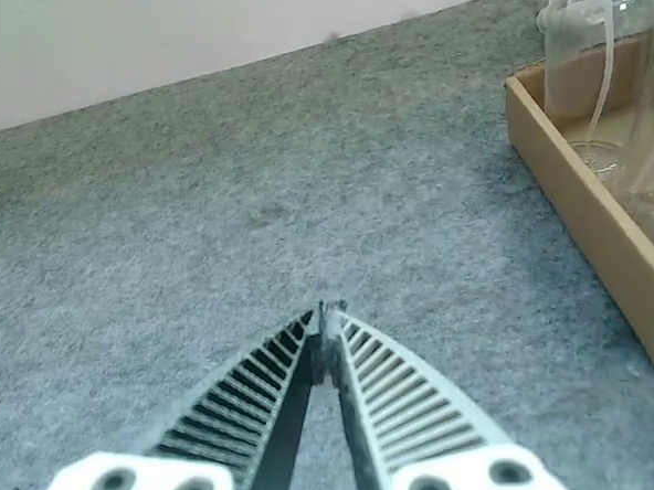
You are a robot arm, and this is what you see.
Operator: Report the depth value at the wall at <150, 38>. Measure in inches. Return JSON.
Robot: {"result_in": 16.9}
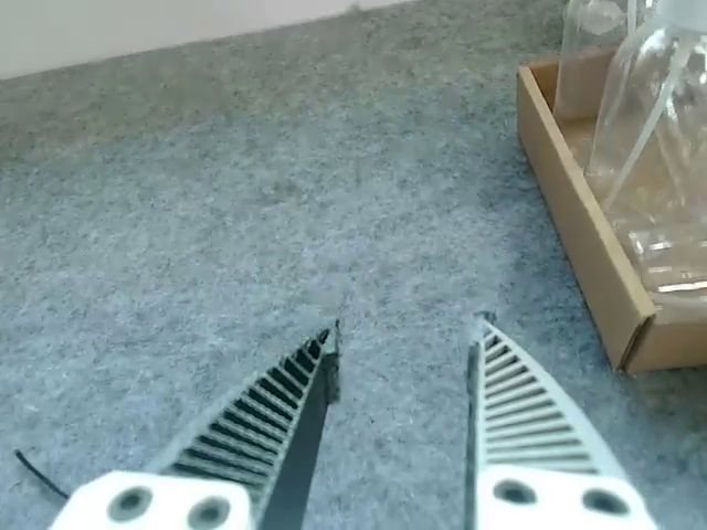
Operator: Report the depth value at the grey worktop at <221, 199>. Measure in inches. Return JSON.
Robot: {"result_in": 11.8}
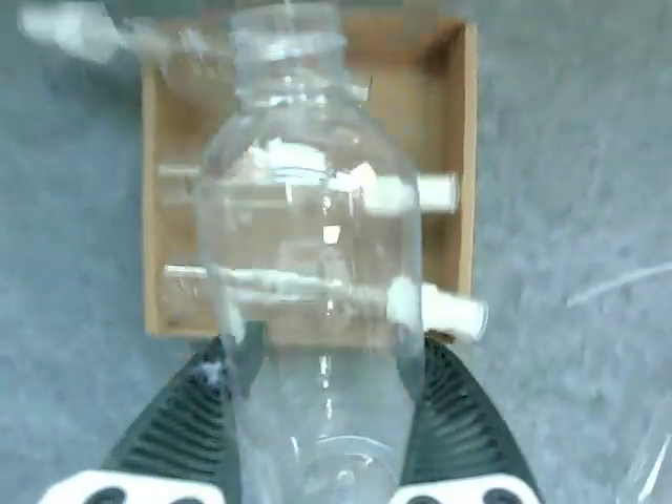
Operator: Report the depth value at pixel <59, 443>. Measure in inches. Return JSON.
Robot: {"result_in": 10.9}
